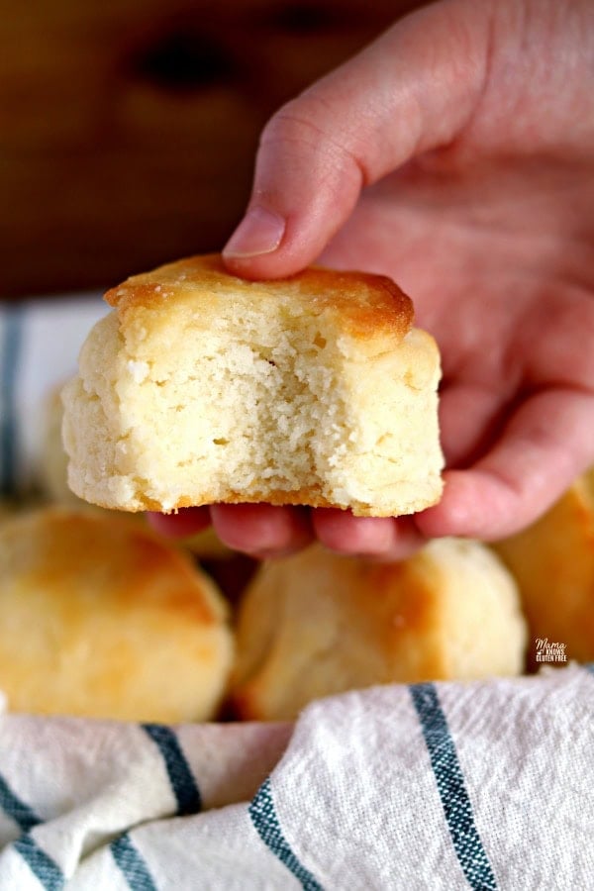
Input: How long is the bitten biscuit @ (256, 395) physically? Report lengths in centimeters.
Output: I make the bitten biscuit @ (256, 395) about 6 centimeters.
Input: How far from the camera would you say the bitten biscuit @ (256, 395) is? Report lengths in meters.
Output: It's 0.27 meters away.
